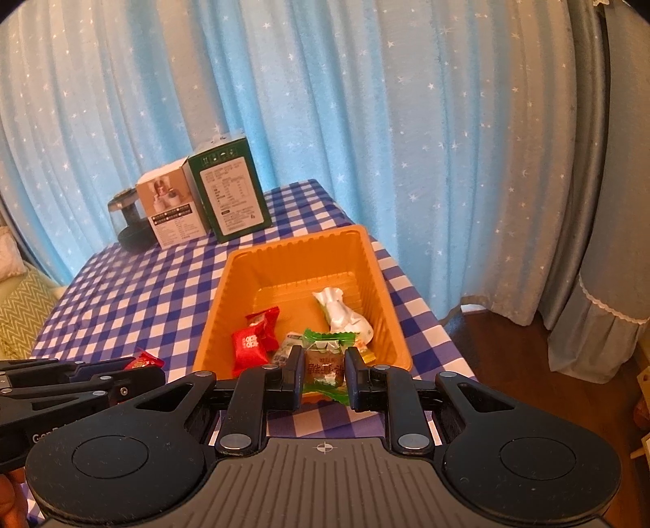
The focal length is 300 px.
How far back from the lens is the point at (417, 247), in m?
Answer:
1.023 metres
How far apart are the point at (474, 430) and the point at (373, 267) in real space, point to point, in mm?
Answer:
312 millimetres
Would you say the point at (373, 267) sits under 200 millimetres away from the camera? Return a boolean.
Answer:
false
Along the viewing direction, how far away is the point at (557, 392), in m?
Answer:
0.889 metres
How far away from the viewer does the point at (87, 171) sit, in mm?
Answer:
851 millimetres
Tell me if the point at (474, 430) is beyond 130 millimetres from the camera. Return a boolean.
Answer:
false
